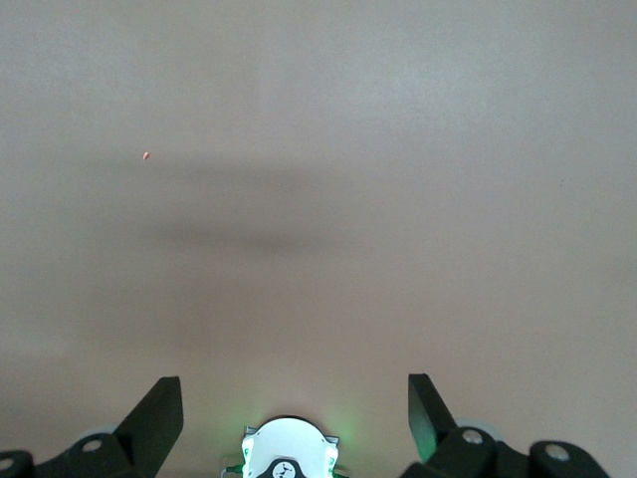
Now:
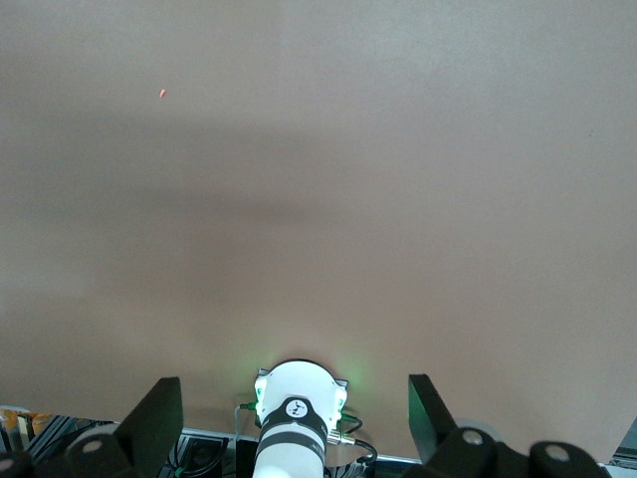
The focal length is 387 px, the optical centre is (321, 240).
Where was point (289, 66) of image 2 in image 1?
[267, 127]
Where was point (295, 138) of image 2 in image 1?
[275, 195]
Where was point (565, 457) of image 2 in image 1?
on the gripper
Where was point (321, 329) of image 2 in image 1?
[309, 383]
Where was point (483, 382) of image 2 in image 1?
hidden
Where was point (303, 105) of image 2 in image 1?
[282, 163]
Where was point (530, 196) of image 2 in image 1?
[510, 244]
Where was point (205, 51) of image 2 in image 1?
[186, 115]
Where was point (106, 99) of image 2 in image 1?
[91, 162]
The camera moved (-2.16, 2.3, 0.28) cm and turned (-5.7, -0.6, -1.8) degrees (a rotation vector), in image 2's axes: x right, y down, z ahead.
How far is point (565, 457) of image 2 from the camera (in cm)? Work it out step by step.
In image 1: it moves with the camera, so can't triangulate
Estimated depth: about 9.2 cm
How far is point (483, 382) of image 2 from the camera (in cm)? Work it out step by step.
In image 1: hidden, so can't triangulate
Estimated depth: about 74.4 cm
